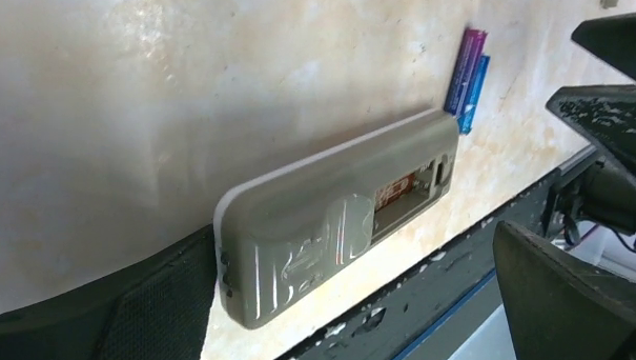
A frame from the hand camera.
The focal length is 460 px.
Range to the spot at pixel 313,319? Give it in centimetres.
21.7 cm
How far does the spot at pixel 358,117 sit from the spot at pixel 524,82? Give it in centimetres.
16.0 cm
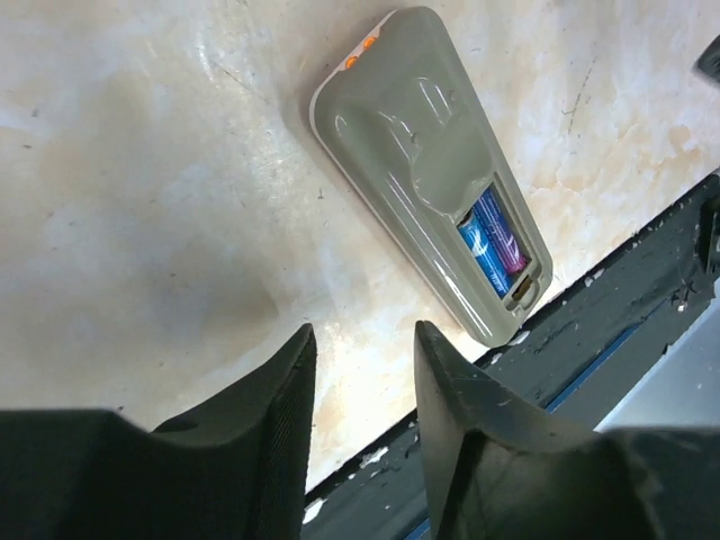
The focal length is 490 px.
Range to the spot at pixel 678,316? Give it in centimetres.
34.3 cm
How far does the spot at pixel 12,146 sit from the spot at pixel 592,403? Give it in centimetres.
31.4 cm
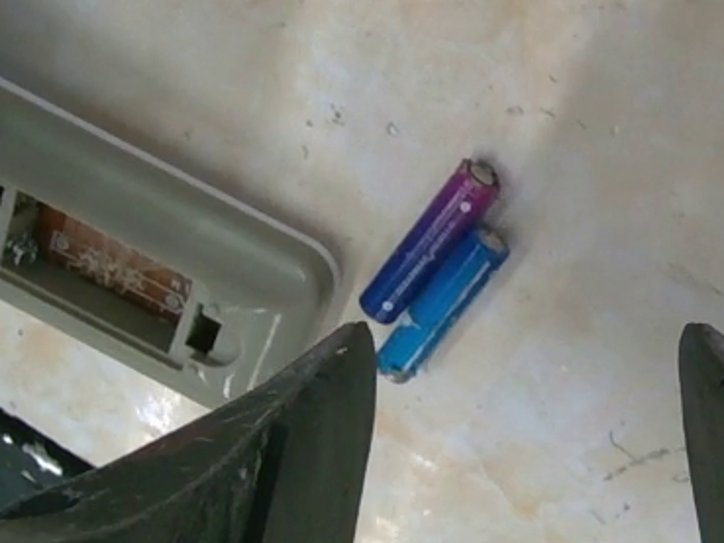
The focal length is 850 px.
Range to the spot at pixel 185,383? Give it in centimetres.
21.1 cm
How far does the spot at pixel 128,483 sit from the spot at pixel 77,34? Give it in centimetres.
15.8 cm
